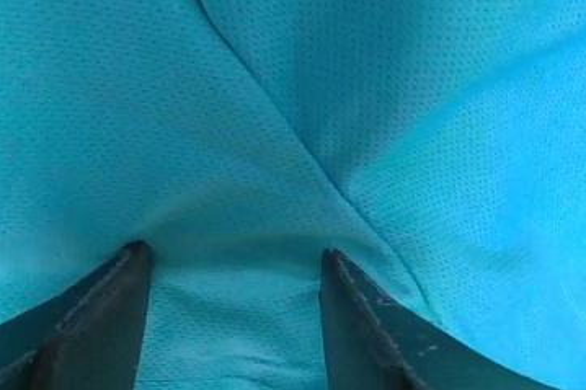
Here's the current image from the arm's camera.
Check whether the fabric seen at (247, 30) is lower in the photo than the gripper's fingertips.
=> no
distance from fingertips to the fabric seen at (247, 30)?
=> 5.3 cm
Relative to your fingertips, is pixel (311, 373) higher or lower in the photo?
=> lower
